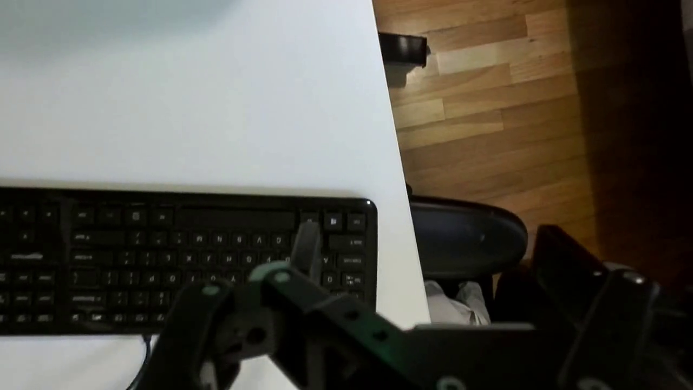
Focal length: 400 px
Operator: dist the small black corner key near x=357, y=221 to point x=18, y=32?
(A) 23.2 inches (B) 14.4 inches
Robot: (B) 14.4 inches
Operator: Distance of point x=459, y=205 from the lens?
(A) 19.1 inches (B) 36.6 inches (C) 70.4 inches
Robot: (A) 19.1 inches
Operator: What's the depth of the small black corner key near x=357, y=221 in this frame?
(A) 7.5 inches (B) 16.0 inches
Robot: (B) 16.0 inches
Operator: Quick one: depth of point x=38, y=214?
(A) 14.7 inches (B) 7.0 inches (C) 31.0 inches (D) 3.3 inches
Robot: (A) 14.7 inches
